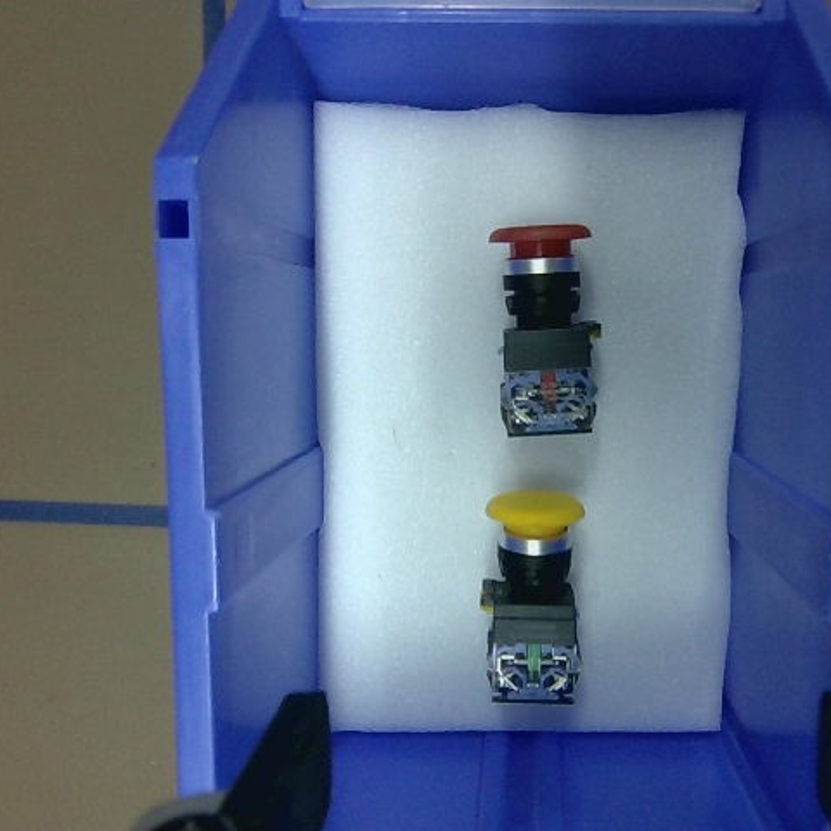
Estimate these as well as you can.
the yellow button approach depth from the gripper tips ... 148 millimeters
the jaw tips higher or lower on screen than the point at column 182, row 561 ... Lower
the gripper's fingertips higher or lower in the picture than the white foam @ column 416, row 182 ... Lower
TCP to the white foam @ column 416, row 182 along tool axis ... 173 millimeters
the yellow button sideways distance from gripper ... Left by 8 millimeters
